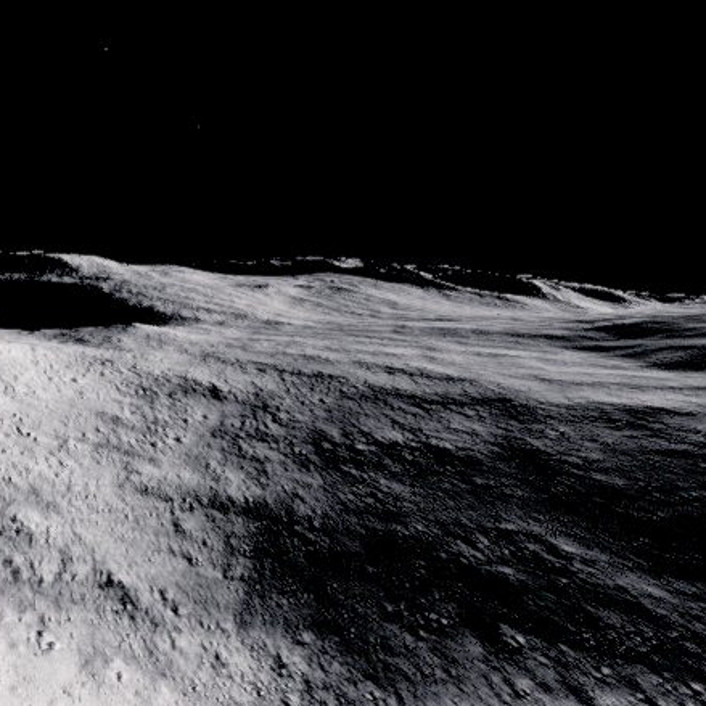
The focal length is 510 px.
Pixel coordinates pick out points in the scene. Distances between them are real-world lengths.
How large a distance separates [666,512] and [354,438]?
30.6 metres

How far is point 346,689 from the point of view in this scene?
1174 inches

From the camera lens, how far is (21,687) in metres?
24.2

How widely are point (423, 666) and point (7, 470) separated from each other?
35.6 metres

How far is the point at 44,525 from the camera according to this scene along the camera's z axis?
36.6 metres

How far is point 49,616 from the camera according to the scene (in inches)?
1172

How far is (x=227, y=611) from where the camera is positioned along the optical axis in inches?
1371

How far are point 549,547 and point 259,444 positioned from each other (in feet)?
99.8

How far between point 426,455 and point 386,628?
2656 cm

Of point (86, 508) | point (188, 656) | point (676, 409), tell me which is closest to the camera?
point (188, 656)

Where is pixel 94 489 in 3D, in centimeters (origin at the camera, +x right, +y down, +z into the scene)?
(-2267, 1202, 4270)

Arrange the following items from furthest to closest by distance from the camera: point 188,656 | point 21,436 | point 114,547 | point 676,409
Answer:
point 676,409, point 21,436, point 114,547, point 188,656

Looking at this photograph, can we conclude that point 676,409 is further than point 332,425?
Yes

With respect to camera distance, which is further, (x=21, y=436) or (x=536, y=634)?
(x=21, y=436)

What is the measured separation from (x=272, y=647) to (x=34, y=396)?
4106 cm

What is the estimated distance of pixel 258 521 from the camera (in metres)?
44.7

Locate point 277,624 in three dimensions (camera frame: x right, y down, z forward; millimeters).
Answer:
(-5240, 18117, 34435)

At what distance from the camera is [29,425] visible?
161 feet

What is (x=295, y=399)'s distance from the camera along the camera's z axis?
74508 mm

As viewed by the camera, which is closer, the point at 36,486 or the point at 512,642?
the point at 512,642

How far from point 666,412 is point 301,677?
6340 cm

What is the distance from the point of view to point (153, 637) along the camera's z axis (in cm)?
3105

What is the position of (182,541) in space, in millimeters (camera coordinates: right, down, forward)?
(-13812, 15130, 40244)
